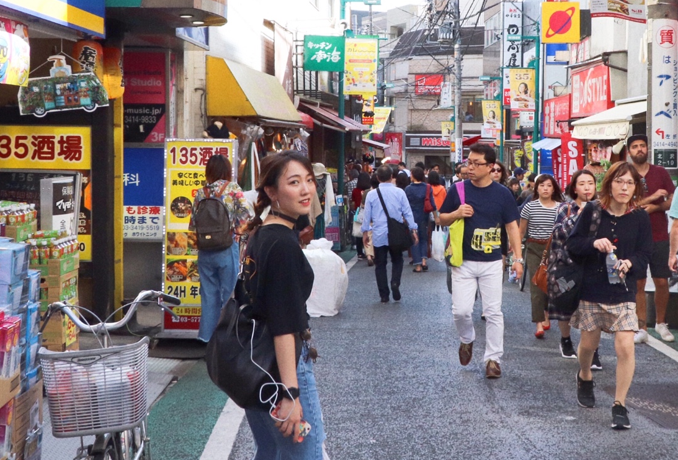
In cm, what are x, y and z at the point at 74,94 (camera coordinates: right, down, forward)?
(-248, -129, 838)

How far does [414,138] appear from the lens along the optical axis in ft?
204

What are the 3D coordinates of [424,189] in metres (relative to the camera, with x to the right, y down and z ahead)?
(1.48, -0.70, 14.77)

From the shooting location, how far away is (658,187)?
885 cm

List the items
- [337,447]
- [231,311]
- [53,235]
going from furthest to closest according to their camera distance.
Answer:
1. [53,235]
2. [337,447]
3. [231,311]

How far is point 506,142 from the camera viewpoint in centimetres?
3924

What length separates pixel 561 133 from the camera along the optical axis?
27329 millimetres

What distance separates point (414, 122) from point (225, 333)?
60.0m

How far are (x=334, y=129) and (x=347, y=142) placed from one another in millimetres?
10392

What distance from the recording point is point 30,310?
3.69m

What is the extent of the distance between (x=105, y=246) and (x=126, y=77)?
2983 millimetres

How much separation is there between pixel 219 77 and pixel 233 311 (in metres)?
10.7

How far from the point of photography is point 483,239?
7252mm

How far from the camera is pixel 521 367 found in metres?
7.71

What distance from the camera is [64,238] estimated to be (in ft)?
24.6

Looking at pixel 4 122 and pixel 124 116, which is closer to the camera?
pixel 4 122

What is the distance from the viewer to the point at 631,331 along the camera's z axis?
226 inches

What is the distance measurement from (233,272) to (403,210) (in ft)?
14.7

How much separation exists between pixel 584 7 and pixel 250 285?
23141 millimetres

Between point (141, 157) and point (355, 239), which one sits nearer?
point (141, 157)

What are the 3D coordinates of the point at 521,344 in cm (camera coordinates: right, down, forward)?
(188, 117, 879)

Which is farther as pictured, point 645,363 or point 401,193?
point 401,193

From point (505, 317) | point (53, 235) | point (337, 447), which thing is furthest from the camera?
point (505, 317)
